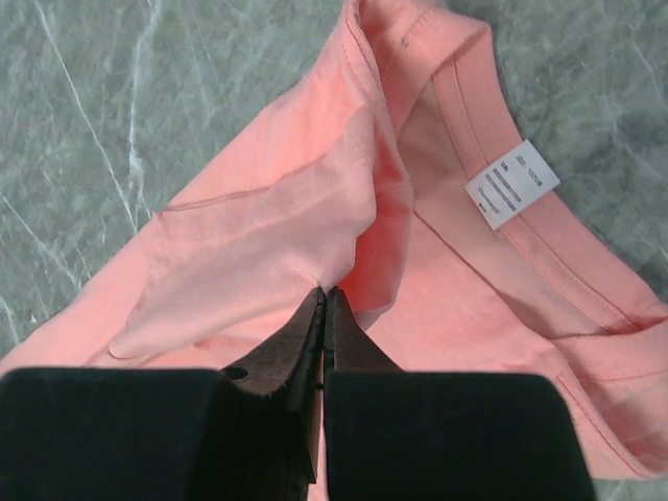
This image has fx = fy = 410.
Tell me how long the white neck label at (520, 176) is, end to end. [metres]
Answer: 0.034
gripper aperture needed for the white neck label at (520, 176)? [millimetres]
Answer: 24
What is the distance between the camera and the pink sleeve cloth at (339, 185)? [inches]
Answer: 7.7
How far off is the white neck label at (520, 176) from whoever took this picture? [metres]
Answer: 0.183
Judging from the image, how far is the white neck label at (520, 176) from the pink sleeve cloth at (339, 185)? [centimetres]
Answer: 8.2
